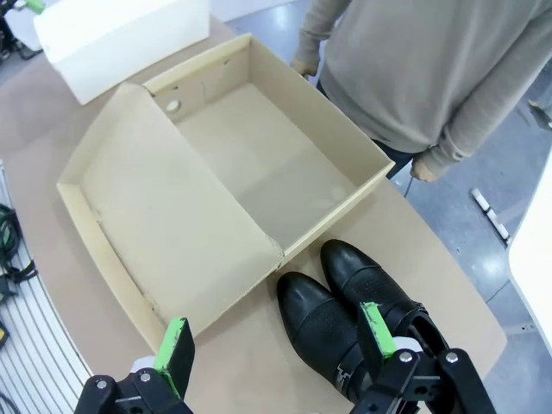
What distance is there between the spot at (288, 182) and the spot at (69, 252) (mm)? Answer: 390 mm
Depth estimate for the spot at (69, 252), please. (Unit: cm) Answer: 43.8 cm
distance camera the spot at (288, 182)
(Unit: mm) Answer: 522 mm
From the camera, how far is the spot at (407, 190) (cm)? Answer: 157.8 cm
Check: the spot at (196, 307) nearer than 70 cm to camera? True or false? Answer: true
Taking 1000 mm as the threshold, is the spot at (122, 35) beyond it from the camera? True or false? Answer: false
